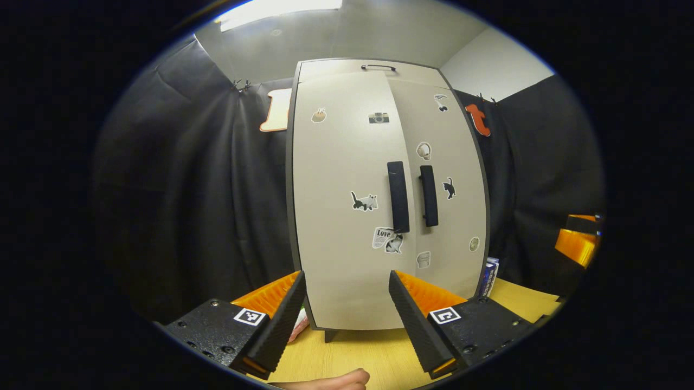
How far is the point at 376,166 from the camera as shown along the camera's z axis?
0.335 metres

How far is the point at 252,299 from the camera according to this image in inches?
3.33

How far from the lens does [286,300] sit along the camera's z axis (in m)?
0.092

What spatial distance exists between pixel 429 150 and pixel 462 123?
0.174 metres

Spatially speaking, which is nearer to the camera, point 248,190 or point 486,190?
point 486,190

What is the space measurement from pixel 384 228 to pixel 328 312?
0.270m

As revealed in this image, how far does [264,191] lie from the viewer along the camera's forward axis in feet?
2.377

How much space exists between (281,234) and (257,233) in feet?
0.376

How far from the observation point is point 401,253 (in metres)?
0.315

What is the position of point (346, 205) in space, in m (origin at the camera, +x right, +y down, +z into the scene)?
(0.001, 0.013, 0.338)

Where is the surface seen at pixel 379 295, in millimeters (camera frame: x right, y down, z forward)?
(72, 238, 317)

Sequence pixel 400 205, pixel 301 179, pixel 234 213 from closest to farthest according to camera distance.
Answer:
pixel 400 205 → pixel 301 179 → pixel 234 213

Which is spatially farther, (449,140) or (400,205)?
(449,140)

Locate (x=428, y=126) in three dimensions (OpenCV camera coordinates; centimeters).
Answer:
(21.6, -21.5, 38.1)

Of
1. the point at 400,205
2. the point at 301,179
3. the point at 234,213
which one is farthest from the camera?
the point at 234,213

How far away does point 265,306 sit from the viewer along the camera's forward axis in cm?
7.9

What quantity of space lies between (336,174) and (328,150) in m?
0.061

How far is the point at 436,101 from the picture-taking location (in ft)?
1.257

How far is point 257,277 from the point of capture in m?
0.650

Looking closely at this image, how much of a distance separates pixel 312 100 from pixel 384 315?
2.042 ft

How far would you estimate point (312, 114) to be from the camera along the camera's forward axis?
0.363m

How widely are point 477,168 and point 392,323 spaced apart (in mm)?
504
